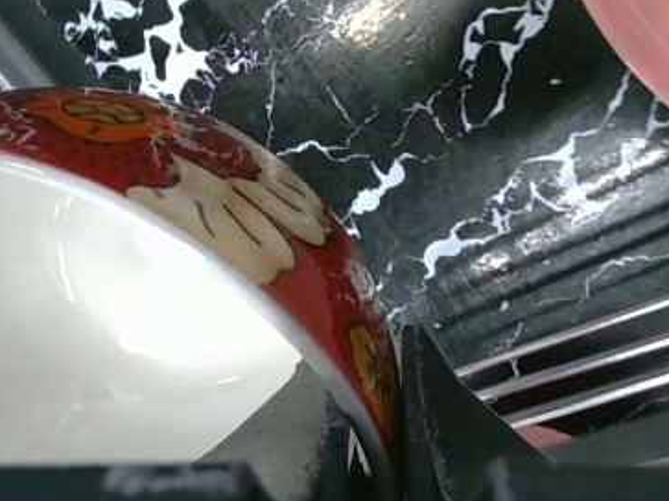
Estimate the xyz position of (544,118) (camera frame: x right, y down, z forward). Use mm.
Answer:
(69, -43, 231)

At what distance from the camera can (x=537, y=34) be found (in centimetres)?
22.1

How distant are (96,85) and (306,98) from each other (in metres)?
0.101

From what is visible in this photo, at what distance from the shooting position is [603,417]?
268mm

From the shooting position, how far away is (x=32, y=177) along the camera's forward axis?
0.087 metres

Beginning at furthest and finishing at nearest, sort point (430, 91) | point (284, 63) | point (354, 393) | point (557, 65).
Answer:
point (284, 63) → point (430, 91) → point (557, 65) → point (354, 393)

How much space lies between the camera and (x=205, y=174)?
9.9 centimetres

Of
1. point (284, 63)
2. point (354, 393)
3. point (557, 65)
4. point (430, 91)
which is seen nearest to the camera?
point (354, 393)

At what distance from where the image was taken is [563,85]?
0.224 metres

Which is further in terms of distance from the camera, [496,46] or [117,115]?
[496,46]

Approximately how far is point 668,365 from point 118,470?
0.251m

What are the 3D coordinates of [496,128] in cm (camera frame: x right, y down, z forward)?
(5.5, -4.1, 24.0)

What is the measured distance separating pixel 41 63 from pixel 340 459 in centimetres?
28.7

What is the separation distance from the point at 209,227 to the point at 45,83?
10.34 inches

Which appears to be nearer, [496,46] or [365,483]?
[365,483]

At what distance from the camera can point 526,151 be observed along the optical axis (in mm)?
239

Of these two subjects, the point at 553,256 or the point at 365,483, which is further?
the point at 553,256

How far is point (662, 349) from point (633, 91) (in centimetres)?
9.2

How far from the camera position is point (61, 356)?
15.9 centimetres

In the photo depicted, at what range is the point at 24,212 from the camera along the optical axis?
0.463ft

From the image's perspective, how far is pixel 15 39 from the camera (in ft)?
1.049

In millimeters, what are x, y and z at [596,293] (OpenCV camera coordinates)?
(92, 15, 249)

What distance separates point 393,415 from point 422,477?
1.25 inches
